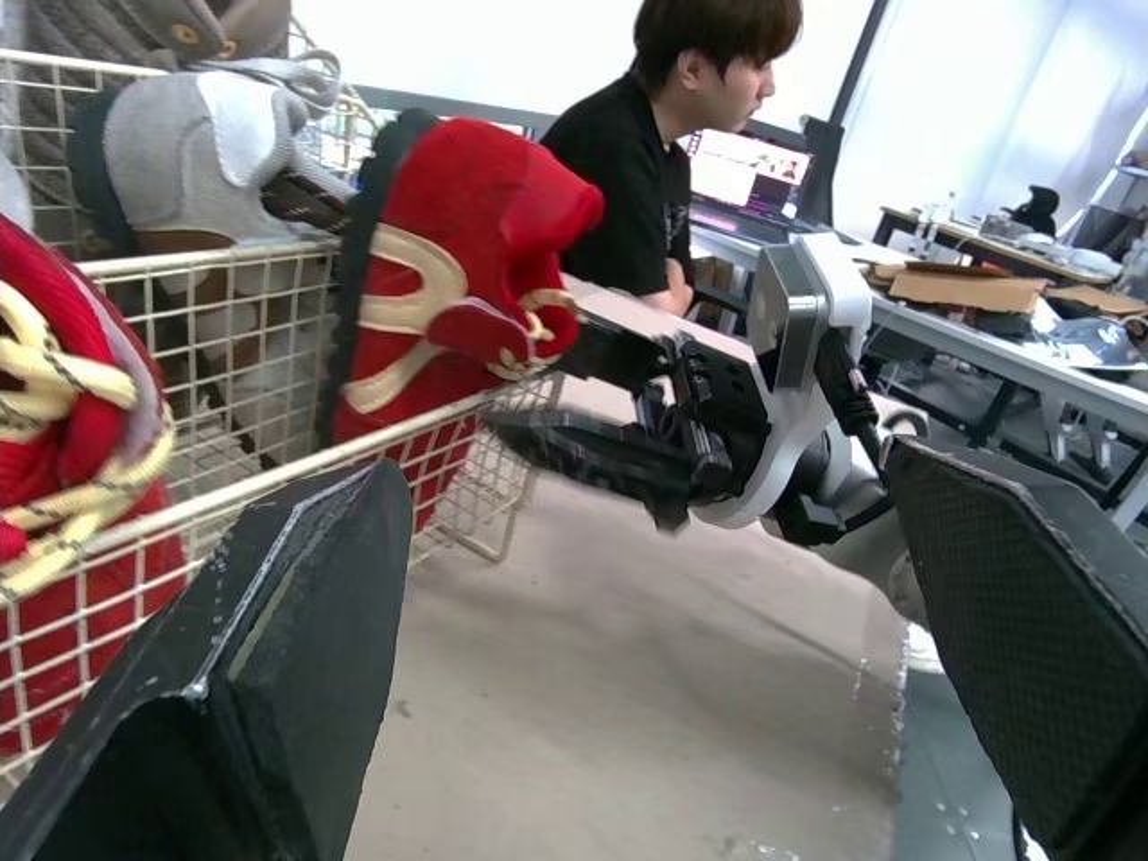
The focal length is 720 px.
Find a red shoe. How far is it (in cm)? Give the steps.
Pixel: (456, 309)
Endpoints: (441, 406), (491, 125)
Size in pixels = √((491 - 441)² + (406 - 125)²) = 285 px
Actual size ≈ 9.4 cm
Depth = focal length · actual size / size in pixels = 720 · 9.4 / 285 = 23.7 cm
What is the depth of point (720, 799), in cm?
25.8
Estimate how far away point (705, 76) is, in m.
0.961
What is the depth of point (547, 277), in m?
0.242
